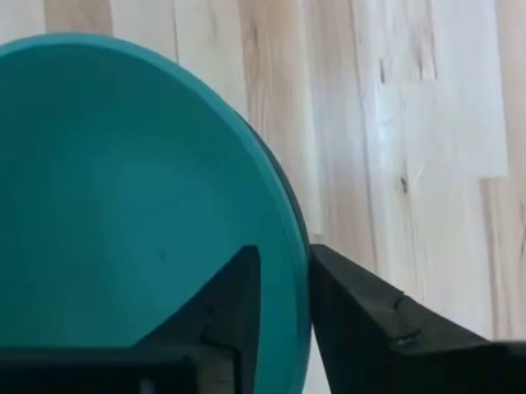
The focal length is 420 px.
> In 3D, how far are the fingertips from the teal bowl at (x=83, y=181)?
Around 9.2 centimetres
